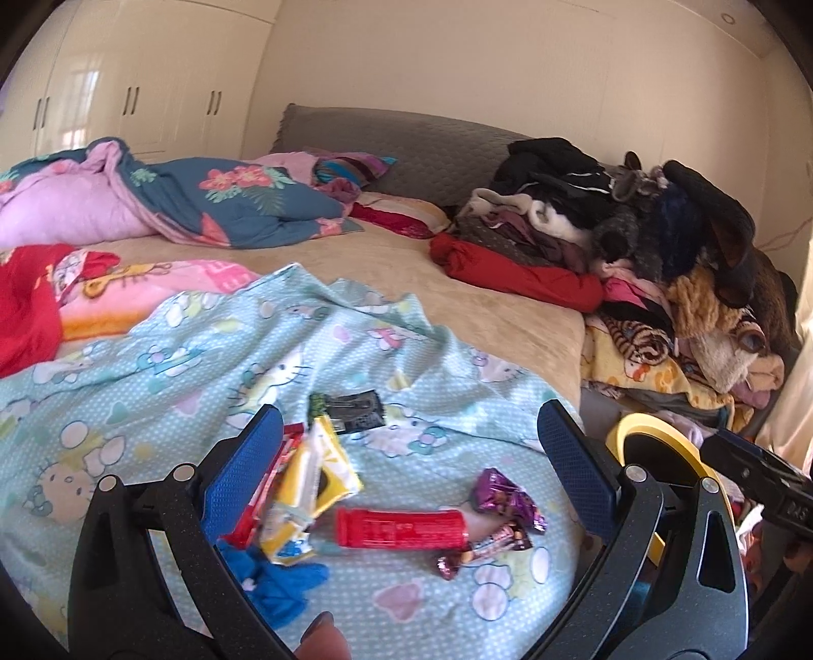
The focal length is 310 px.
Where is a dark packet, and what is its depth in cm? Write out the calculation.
Position in the image: (351, 406)
Opposite edges: (308, 414), (384, 410)
Apparent span = sqrt((384 - 308)^2 + (414 - 410)^2) = 76 px
Actual span: about 7.4 cm
Distance from the camera = focal length * actual span / apparent span = 310 * 7.4 / 76 = 30.2 cm
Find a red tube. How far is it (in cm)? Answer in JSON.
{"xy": [401, 528], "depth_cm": 18.3}
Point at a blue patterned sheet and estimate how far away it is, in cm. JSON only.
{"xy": [168, 366], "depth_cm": 27.1}
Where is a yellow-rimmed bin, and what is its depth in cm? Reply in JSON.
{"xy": [655, 426], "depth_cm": 33.3}
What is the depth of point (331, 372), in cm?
35.6
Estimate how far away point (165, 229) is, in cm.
63.3
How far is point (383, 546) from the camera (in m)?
0.176
